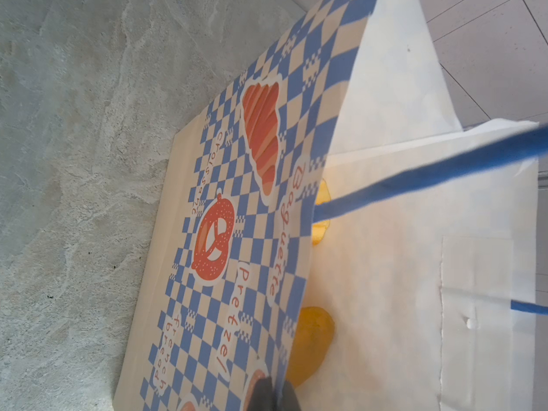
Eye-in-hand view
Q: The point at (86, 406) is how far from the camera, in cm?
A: 28
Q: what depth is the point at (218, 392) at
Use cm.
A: 11
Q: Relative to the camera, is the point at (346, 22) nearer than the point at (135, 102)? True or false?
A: true
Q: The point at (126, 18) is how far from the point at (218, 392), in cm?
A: 33
